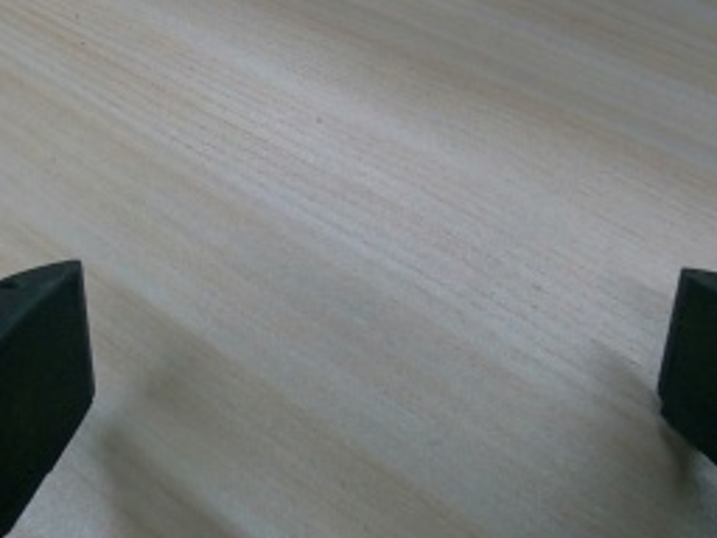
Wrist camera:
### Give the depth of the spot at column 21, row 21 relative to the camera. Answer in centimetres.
14.6 cm

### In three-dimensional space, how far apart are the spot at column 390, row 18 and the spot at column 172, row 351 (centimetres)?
9.3 cm

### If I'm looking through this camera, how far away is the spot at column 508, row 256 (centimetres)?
11.6 cm

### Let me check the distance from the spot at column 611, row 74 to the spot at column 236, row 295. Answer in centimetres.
9.5 cm

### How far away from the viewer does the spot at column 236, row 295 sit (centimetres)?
11.2 cm

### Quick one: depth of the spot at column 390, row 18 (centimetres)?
14.5 cm

